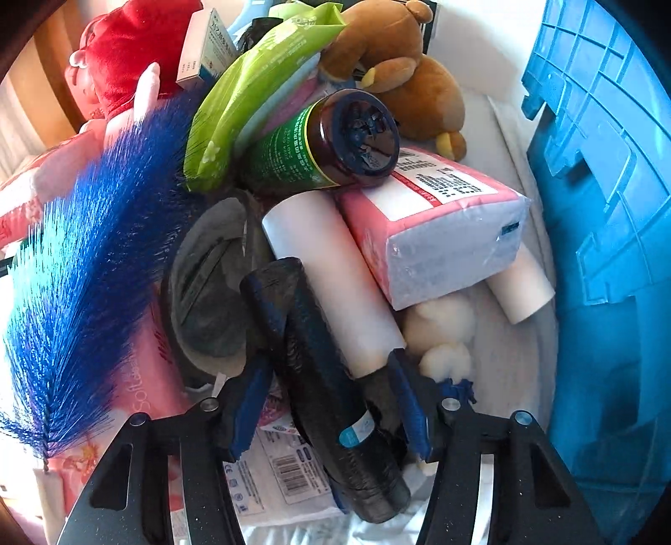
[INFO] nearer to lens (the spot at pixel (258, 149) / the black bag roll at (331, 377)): the black bag roll at (331, 377)
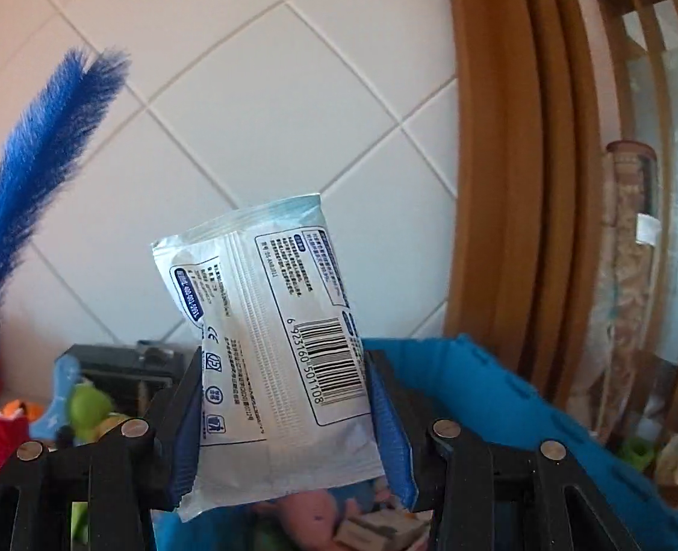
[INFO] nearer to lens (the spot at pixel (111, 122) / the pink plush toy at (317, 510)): the pink plush toy at (317, 510)
